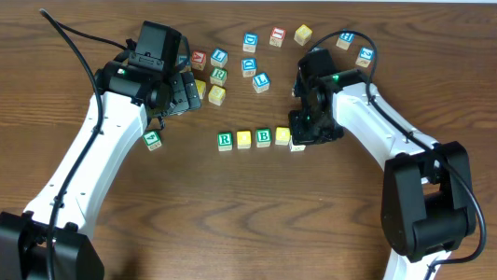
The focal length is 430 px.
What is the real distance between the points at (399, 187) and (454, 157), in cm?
7.3
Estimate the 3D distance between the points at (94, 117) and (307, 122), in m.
0.44
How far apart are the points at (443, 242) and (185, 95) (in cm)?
43.8
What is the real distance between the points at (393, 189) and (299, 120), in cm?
35.9
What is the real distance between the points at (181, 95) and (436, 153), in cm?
39.9
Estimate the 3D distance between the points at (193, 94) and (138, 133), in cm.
21.9
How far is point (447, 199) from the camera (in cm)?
51.3
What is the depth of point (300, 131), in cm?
82.8
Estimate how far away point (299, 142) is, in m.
0.83
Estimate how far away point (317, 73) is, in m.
0.73
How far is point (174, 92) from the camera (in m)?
0.71
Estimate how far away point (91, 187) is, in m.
0.45
